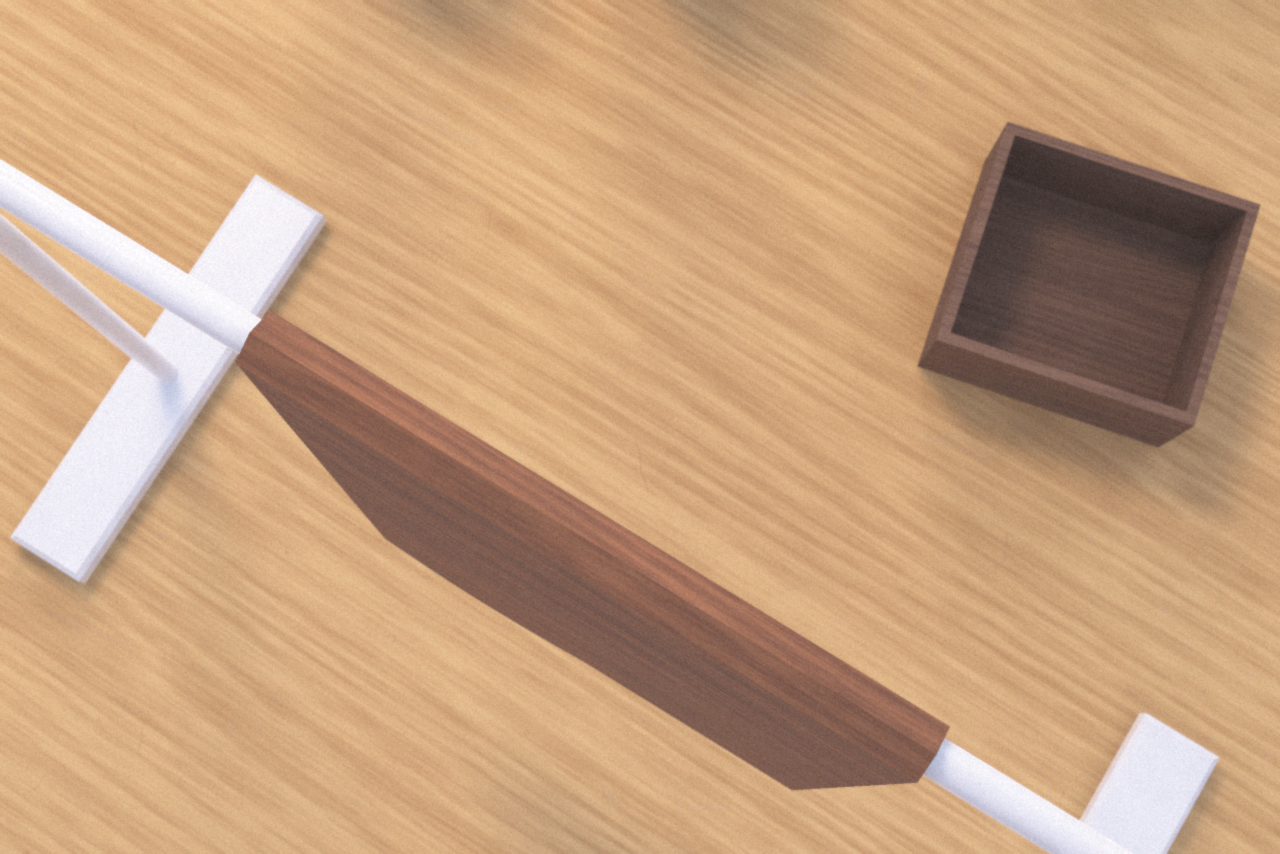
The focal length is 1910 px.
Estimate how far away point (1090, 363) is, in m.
0.706
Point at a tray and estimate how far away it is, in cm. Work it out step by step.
Location: (1090, 286)
Edges: (957, 243), (1222, 330)
Size in pixels = √((1222 - 957)² + (330 - 243)²) = 279 px
True size ≈ 9.7 cm
Distance from the camera = focal length · true size / size in pixels = 1910 · 9.7 / 279 = 66.4 cm
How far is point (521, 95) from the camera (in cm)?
72.7
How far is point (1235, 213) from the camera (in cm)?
67.8
